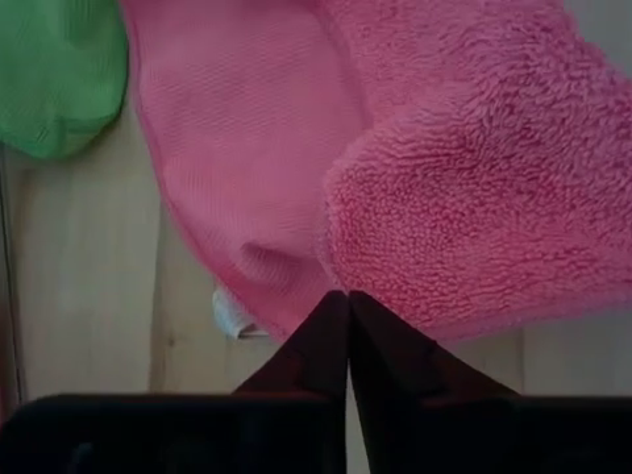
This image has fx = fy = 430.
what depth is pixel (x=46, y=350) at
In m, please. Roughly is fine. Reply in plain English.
About 0.18 meters.
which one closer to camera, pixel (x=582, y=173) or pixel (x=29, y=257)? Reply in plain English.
That's pixel (x=582, y=173).
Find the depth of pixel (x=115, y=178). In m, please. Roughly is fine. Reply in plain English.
Approximately 0.18 meters.
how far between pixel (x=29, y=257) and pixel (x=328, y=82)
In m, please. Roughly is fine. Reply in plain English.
Straight line: 0.15 meters.
